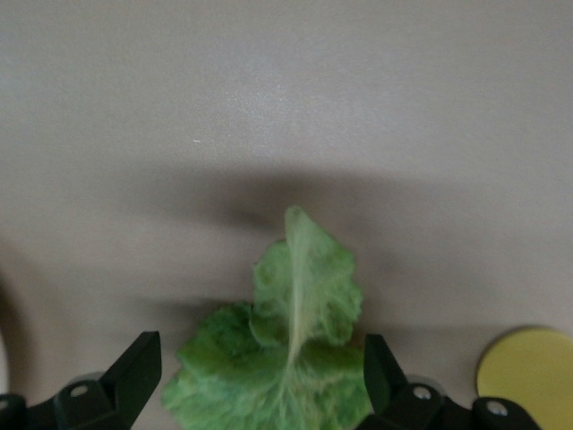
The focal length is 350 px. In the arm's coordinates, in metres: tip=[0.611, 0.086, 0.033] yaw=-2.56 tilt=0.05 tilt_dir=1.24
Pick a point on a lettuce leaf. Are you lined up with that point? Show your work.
Lettuce leaf: at (286, 358)
Going straight down, the gripper lands at: (269, 321)
Error right in the picture ~ 0.009 m
Error up in the picture ~ -0.020 m
Picture right, in the arm's axes = (cos(yaw), sin(yaw)) = (cos(-2.56), sin(-2.56)) = (-0.836, -0.549)
Picture up, in the arm's axes = (-sin(yaw), cos(yaw)) = (0.549, -0.836)
Move = error right * picture right + error up * picture up = 0.009 * (-0.836, -0.549) + (-0.020) * (0.549, -0.836) = (-0.019, 0.012) m
Target = tip + move = (0.611, 0.086) + (-0.019, 0.012) = (0.592, 0.098) m
Length of the move = sqrt((-0.019)**2 + 0.012**2) = 0.022 m
Lined up (within 0.02 m)? 0.022 >= 0.02, so no
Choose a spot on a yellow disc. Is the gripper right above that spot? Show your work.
Yellow disc: at (524, 367)
Going straight down, the gripper lands at: (269, 321)
Error right in the picture ~ 0.144 m
Error up in the picture ~ -0.034 m
Picture right, in the arm's axes = (cos(yaw), sin(yaw)) = (cos(-2.56), sin(-2.56)) = (-0.836, -0.549)
Picture up, in the arm's axes = (-sin(yaw), cos(yaw)) = (0.549, -0.836)
Move = error right * picture right + error up * picture up = 0.144 * (-0.836, -0.549) + (-0.034) * (0.549, -0.836) = (-0.139, -0.051) m
Target = tip + move = (0.611, 0.086) + (-0.139, -0.051) = (0.472, 0.035) m
Length of the move = sqrt((-0.139)**2 + (-0.051)**2) = 0.148 m
Lined up (within 0.02 m)? 0.148 >= 0.02, so no
